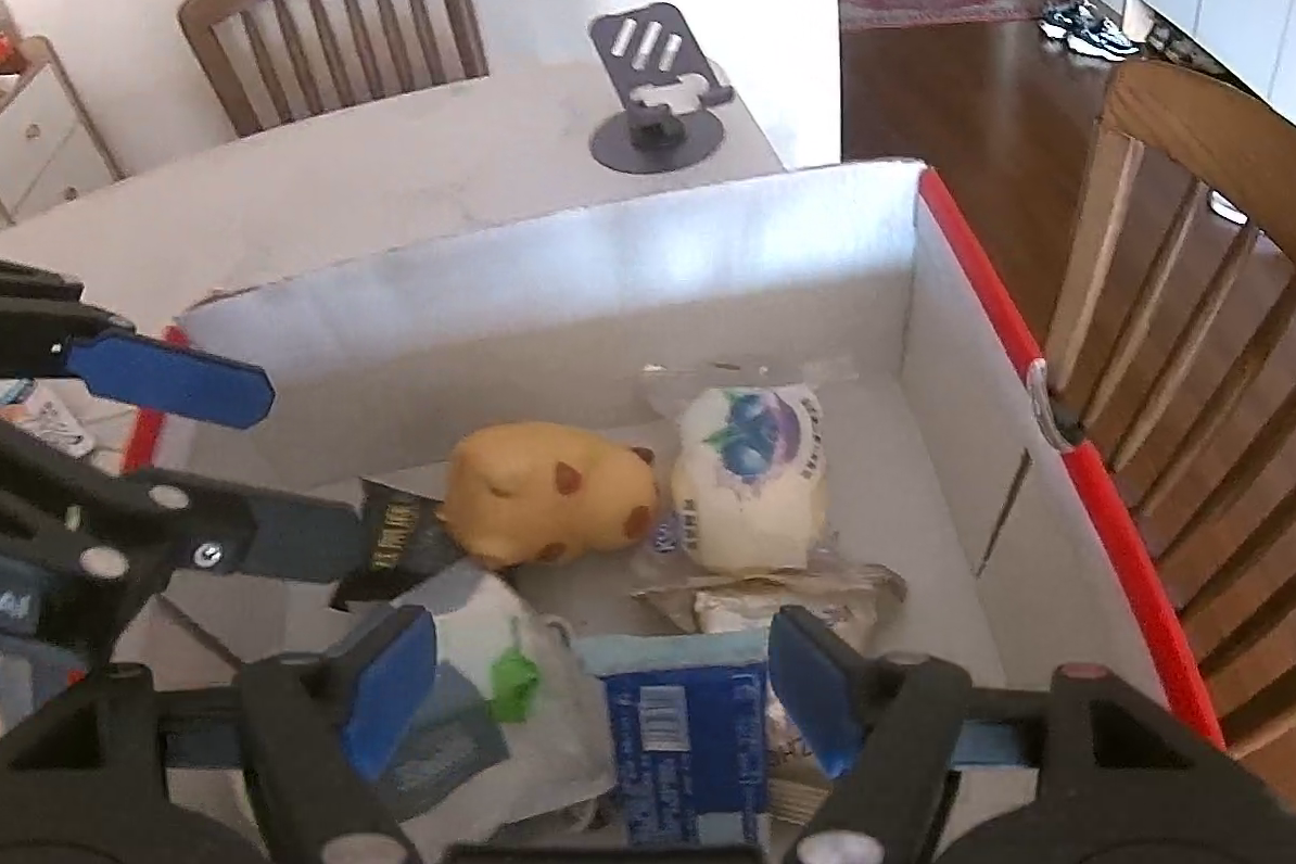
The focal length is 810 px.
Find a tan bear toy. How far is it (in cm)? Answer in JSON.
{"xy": [554, 496], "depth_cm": 25.4}
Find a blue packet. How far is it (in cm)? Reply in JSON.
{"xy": [678, 724], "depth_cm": 20.1}
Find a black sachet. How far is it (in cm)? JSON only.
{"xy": [396, 540], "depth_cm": 28.1}
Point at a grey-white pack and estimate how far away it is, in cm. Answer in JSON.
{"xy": [494, 670], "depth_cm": 20.4}
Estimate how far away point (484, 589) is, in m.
0.24
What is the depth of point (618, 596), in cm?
28.4
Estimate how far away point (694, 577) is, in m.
0.26
